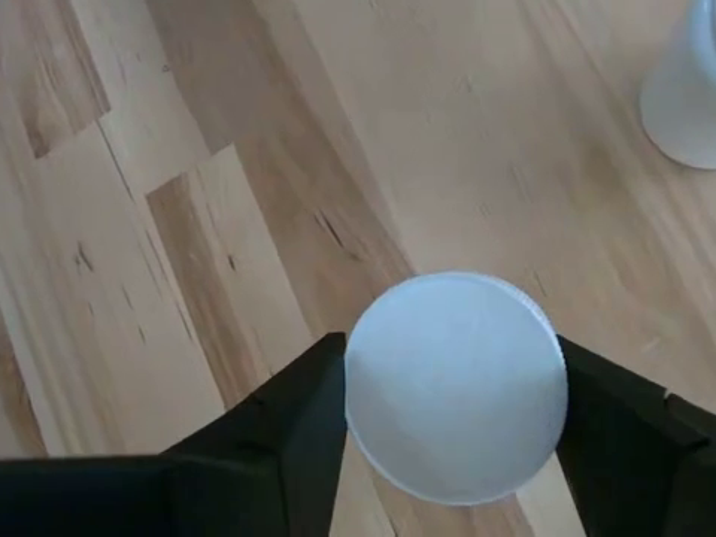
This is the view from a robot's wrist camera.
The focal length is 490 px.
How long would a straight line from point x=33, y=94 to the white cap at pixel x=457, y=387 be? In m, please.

0.231 m

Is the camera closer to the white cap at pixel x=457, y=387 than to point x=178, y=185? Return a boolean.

true

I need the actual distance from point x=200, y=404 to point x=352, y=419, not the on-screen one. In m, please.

0.117 m

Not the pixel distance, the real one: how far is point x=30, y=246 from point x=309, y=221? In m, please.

0.132 m

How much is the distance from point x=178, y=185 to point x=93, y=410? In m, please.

0.099 m

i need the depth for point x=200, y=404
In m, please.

0.189 m

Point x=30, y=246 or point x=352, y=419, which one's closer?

point x=352, y=419

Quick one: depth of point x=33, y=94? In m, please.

0.223 m

